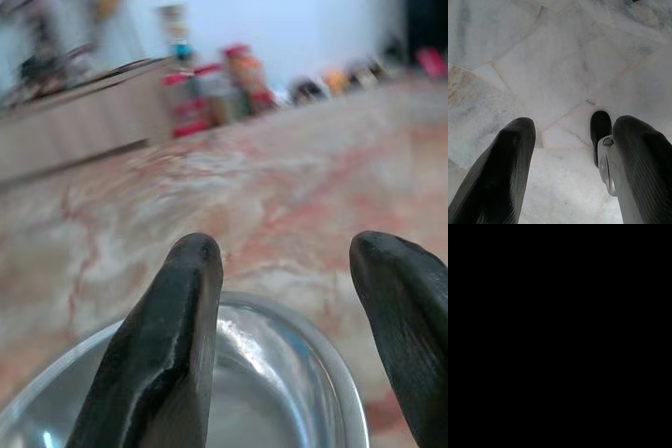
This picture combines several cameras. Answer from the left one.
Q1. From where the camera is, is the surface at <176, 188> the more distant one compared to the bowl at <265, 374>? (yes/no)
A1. Yes.

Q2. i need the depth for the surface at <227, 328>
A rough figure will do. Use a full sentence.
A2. Seen from the camera, the surface at <227, 328> lies at a depth of 21 cm.

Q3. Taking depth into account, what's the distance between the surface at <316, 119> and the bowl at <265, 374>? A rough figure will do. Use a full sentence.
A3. As the crow flies, the surface at <316, 119> to the bowl at <265, 374> is 61 cm.

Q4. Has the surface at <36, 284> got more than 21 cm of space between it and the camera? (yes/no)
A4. Yes.

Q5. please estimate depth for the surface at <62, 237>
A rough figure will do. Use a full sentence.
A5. The surface at <62, 237> lies at roughly 50 cm from the camera.

